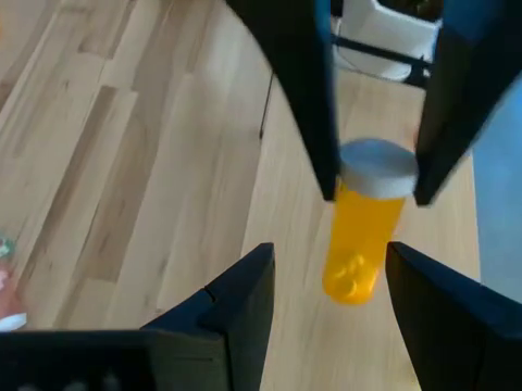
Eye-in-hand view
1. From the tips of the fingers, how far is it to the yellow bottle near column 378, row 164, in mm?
32 millimeters
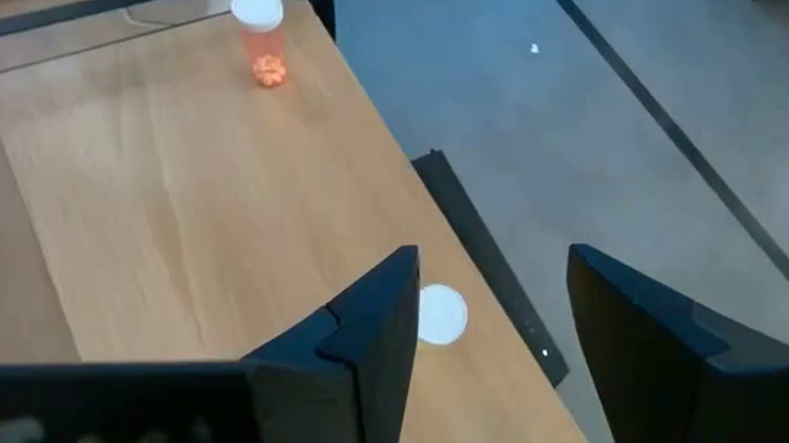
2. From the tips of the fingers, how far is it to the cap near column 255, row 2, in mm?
226 millimeters
